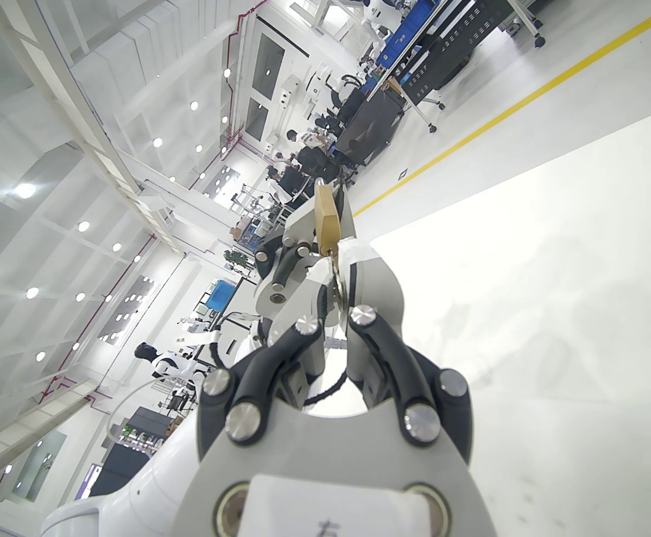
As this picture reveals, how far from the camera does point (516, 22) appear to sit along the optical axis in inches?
79.72

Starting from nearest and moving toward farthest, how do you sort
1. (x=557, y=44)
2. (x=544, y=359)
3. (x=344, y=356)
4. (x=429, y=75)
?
(x=544, y=359) < (x=344, y=356) < (x=557, y=44) < (x=429, y=75)

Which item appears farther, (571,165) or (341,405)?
(341,405)

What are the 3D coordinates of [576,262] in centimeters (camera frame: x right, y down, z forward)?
(25.9, 1.1, 24.3)

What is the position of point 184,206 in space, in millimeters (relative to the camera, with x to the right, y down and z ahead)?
(-2813, -917, 4684)

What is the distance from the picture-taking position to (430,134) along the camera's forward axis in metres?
2.53

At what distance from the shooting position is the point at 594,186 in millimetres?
261

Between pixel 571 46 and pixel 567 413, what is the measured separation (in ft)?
7.30

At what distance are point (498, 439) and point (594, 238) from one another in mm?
226

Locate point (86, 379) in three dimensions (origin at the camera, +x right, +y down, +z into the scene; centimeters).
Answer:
(-516.4, 271.1, 470.1)

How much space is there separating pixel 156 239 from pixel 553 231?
270.01 inches

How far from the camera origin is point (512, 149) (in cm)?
138.1

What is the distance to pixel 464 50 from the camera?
191.6 cm

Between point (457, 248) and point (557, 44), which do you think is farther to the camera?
point (557, 44)

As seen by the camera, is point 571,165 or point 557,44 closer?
point 571,165

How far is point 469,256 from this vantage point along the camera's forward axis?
373mm

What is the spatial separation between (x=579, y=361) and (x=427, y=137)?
2813 millimetres

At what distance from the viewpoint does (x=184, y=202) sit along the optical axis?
4676 mm

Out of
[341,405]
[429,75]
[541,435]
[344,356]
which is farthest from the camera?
[429,75]

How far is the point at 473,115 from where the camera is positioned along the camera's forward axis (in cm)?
196.4

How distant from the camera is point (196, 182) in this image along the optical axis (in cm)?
564.8

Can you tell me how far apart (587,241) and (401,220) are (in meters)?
1.91

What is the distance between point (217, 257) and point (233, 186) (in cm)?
175.2
